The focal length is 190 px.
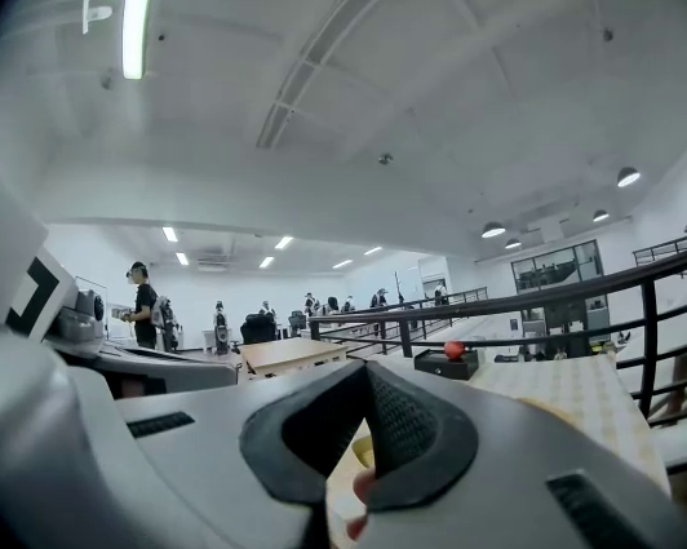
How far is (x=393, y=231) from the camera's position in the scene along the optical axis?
3698 millimetres

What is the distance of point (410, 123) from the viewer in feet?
8.071

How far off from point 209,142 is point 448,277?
18.631ft

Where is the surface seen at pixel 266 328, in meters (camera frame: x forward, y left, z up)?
(3.220, 1.316, -0.923)

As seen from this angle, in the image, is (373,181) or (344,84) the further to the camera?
(373,181)

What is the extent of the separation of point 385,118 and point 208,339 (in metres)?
7.194

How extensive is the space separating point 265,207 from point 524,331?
8.376 metres

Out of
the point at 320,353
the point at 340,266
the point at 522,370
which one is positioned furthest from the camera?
the point at 340,266

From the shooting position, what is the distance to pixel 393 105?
215.9cm

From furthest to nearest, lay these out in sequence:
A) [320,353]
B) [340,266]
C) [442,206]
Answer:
[340,266] > [442,206] > [320,353]

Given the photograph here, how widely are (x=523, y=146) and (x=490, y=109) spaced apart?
1.236 m

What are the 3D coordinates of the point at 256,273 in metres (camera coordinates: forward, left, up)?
(6.333, 2.912, 0.028)

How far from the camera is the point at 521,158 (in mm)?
2589

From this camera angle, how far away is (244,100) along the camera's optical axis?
1747 millimetres

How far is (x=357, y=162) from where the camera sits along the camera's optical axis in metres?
3.321

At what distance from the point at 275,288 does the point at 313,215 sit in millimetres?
4105

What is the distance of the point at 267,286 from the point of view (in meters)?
6.279

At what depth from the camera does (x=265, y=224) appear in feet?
7.855

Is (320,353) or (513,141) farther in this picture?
(513,141)

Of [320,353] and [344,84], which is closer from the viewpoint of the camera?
[320,353]

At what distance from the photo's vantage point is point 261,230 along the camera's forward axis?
239.7 centimetres

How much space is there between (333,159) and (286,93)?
1566 mm

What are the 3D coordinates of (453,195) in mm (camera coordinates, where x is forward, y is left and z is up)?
(3995, -2614, 1891)
